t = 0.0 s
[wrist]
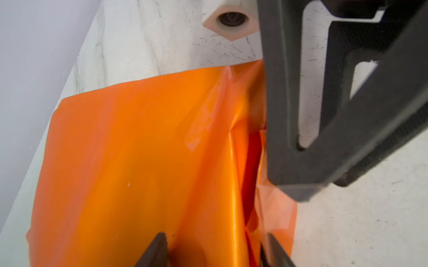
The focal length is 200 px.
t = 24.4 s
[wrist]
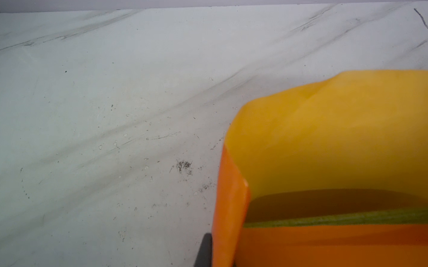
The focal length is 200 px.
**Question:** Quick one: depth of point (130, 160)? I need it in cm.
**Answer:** Approx. 25.6 cm.

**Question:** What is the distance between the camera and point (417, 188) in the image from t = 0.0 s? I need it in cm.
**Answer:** Approx. 12.4 cm.

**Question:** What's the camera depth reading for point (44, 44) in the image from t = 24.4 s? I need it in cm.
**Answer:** Approx. 36.0 cm.

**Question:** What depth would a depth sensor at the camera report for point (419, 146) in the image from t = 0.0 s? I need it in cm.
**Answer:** Approx. 13.1 cm.

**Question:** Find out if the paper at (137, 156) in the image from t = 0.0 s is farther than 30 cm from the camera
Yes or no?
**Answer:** No.

